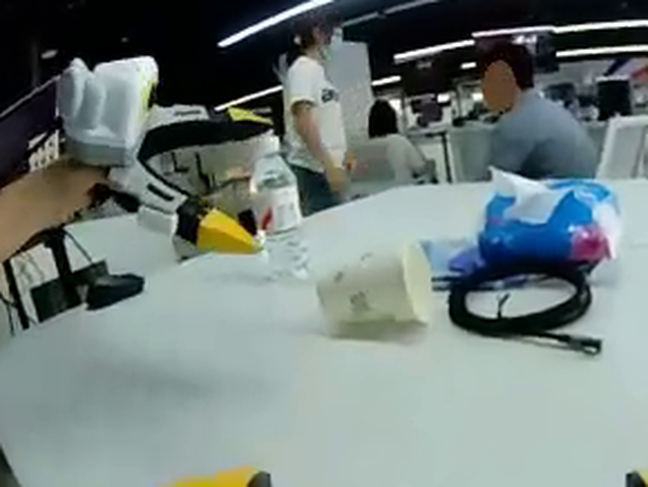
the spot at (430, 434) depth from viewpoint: 9.5 in
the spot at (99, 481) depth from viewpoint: 9.7 in
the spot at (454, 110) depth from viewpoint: 148.1 in
